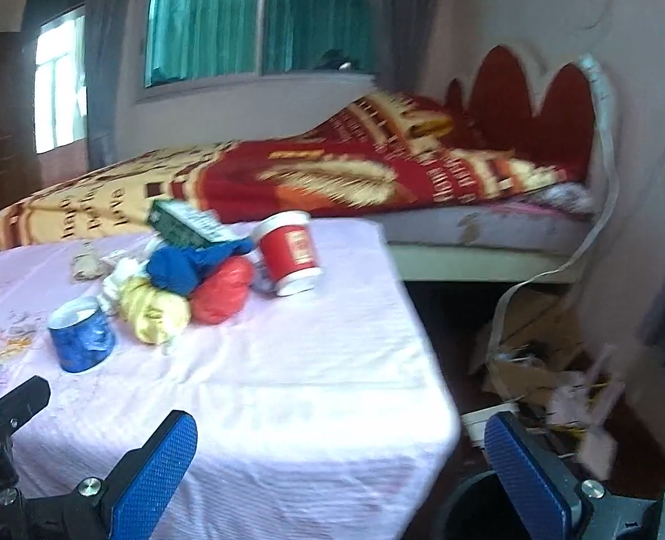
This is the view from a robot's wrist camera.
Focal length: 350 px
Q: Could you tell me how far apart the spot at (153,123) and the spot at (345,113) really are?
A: 123.7 cm
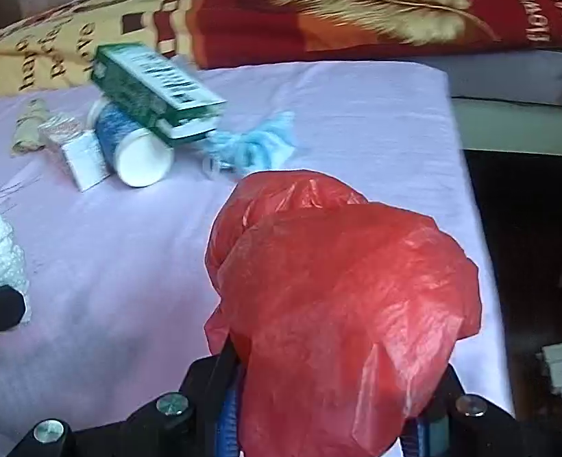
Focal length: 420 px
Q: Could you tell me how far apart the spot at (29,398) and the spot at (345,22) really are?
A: 57.9 cm
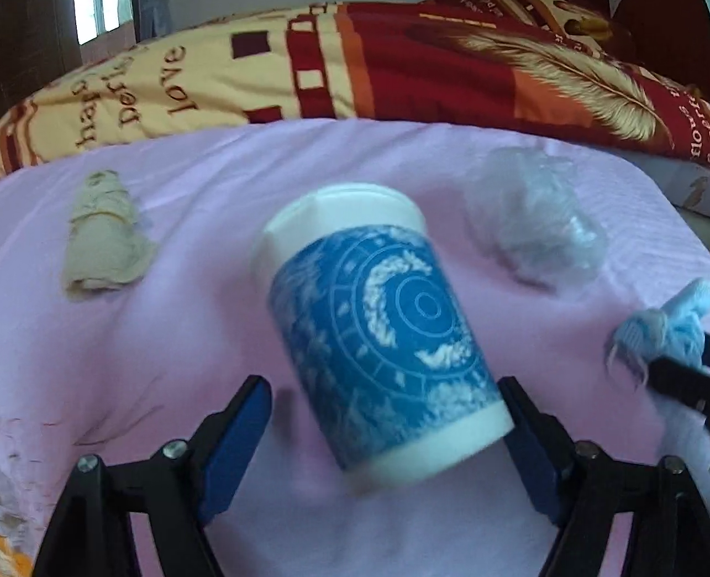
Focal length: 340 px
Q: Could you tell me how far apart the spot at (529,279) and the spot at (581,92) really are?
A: 31.7 cm
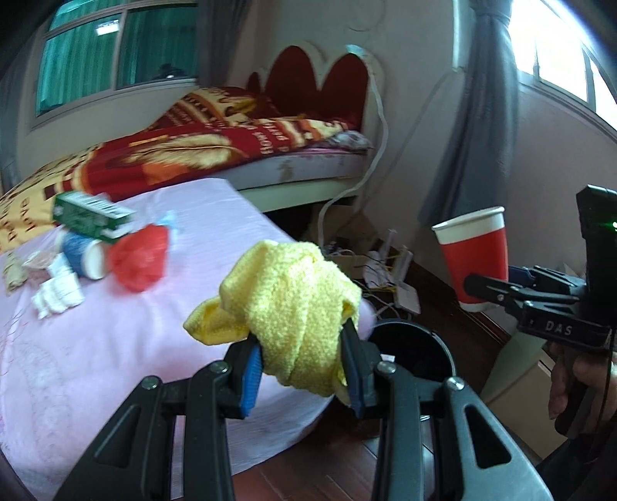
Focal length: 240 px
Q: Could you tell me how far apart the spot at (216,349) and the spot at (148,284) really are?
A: 11.9 cm
